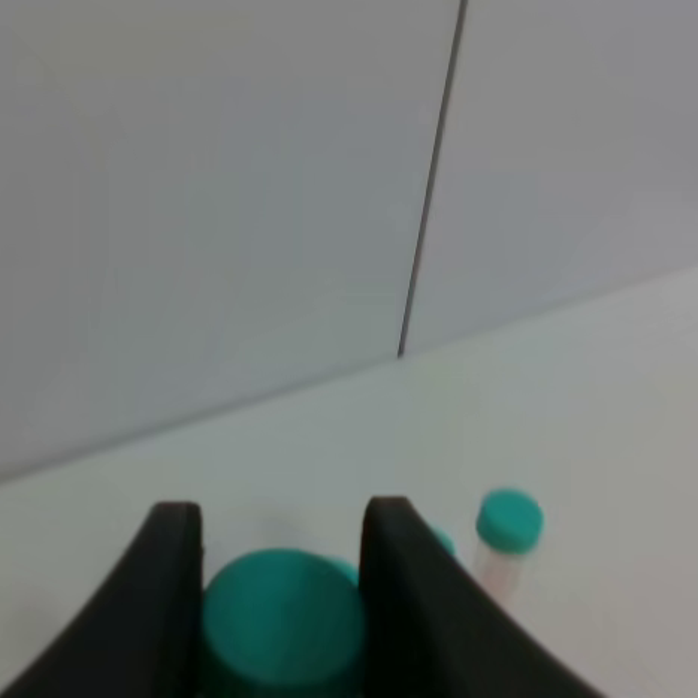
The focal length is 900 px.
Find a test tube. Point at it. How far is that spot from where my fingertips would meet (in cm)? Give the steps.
Where the fingertips would meet: pixel (284, 565), depth ≈ 12.4 cm
Test tube: pixel (281, 638), depth ≈ 10.6 cm
Ahead = object depth - fingertip depth = 10.6 - 12.4 = -1.8 cm
Right of the fingertips ≈ -0.1 cm
Down from the fingertips ≈ 0.4 cm
Straight-line distance = sqrt(ahead^2 + right^2 + down^2) = sqrt((-1.8)^2 + (-0.1)^2 + 0.4^2) = 1.8 cm
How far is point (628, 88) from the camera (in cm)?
51.6
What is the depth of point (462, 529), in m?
0.445
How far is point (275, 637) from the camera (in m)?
0.107
